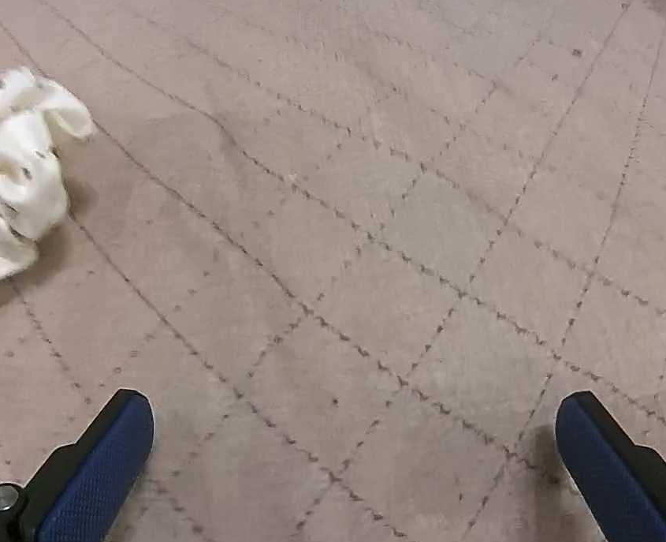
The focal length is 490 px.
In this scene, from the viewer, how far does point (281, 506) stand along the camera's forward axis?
10.7 cm

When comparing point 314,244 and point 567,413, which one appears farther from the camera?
point 314,244

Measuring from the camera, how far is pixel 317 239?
15.2 cm

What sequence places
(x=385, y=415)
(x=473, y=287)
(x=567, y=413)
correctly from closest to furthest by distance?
1. (x=567, y=413)
2. (x=385, y=415)
3. (x=473, y=287)

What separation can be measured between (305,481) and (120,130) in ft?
0.52

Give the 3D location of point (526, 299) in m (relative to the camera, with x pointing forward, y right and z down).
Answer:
(0.137, 0.058, 0.009)

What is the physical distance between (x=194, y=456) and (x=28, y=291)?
8.4 centimetres

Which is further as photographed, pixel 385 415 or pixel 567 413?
pixel 385 415

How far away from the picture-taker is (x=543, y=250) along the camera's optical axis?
0.15 m

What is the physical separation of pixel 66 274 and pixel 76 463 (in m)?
0.09

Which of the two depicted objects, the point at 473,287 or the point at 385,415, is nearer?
the point at 385,415

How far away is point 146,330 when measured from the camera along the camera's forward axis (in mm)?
135

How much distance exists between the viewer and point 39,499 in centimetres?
6.4

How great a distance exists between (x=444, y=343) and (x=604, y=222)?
0.260 ft

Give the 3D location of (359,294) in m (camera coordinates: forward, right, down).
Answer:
(0.141, 0.008, 0.007)

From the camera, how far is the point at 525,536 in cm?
9.9

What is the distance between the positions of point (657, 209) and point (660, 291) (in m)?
0.04

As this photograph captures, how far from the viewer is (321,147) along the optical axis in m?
0.17

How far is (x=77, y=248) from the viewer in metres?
0.15

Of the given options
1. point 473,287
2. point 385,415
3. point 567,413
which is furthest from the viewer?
point 473,287

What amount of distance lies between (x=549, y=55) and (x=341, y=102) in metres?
0.12

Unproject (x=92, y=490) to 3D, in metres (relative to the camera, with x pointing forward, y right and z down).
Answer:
(0.076, -0.045, 0.041)

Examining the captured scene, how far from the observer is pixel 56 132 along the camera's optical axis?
13.7 centimetres
